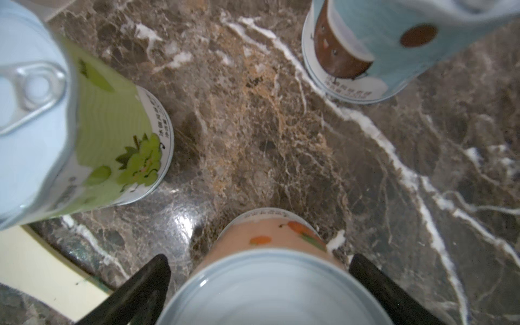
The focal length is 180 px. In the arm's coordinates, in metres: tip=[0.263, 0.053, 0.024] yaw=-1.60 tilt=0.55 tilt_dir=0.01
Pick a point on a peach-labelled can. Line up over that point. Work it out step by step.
Peach-labelled can: at (270, 283)
Where the gripper would land: (256, 253)
Offset right in the image ~ 0.006 m
Offset up in the image ~ 0.013 m (as if seen from straight overhead; perspective puts the point's pixel below the landing spot)
Image right, in the arm's axes = (cos(yaw), sin(yaw)) = (cos(-1.60), sin(-1.60)) = (-0.029, -1.000)
Image up, in the arm's axes = (-sin(yaw), cos(yaw)) = (1.000, -0.029)
Move = offset right * image right + offset up * image up = 0.006 * (-0.029, -1.000) + 0.013 * (1.000, -0.029) = (0.013, -0.006) m
New position = tip + move = (0.263, 0.053) + (0.013, -0.006) = (0.276, 0.047) m
Distance to move = sqrt(0.013**2 + (-0.006)**2) = 0.014 m
Lined up before the move (within 0.02 m)? 0.014 < 0.02, so yes
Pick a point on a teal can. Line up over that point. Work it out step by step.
Teal can: at (379, 42)
Where the gripper would land: (256, 253)
Offset right in the image ~ 0.048 m
Offset up in the image ~ 0.090 m
Image right, in the arm's axes = (cos(yaw), sin(yaw)) = (cos(-1.60), sin(-1.60)) = (-0.029, -1.000)
Image up, in the arm's axes = (-sin(yaw), cos(yaw)) = (1.000, -0.029)
Move = offset right * image right + offset up * image up = 0.048 * (-0.029, -1.000) + 0.090 * (1.000, -0.029) = (0.089, -0.051) m
New position = tip + move = (0.263, 0.053) + (0.089, -0.051) = (0.352, 0.002) m
Distance to move = sqrt(0.089**2 + (-0.051)**2) = 0.103 m
Lined up before the move (within 0.02 m)? 0.103 >= 0.02, so no
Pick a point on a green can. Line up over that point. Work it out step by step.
Green can: at (84, 127)
Where the gripper would land: (256, 253)
Offset right in the image ~ -0.057 m
Offset up in the image ~ 0.059 m
Image right, in the arm's axes = (cos(yaw), sin(yaw)) = (cos(-1.60), sin(-1.60)) = (-0.029, -1.000)
Image up, in the arm's axes = (-sin(yaw), cos(yaw)) = (1.000, -0.029)
Move = offset right * image right + offset up * image up = -0.057 * (-0.029, -1.000) + 0.059 * (1.000, -0.029) = (0.061, 0.055) m
New position = tip + move = (0.263, 0.053) + (0.061, 0.055) = (0.324, 0.108) m
Distance to move = sqrt(0.061**2 + 0.055**2) = 0.082 m
Lined up before the move (within 0.02 m)? 0.082 >= 0.02, so no
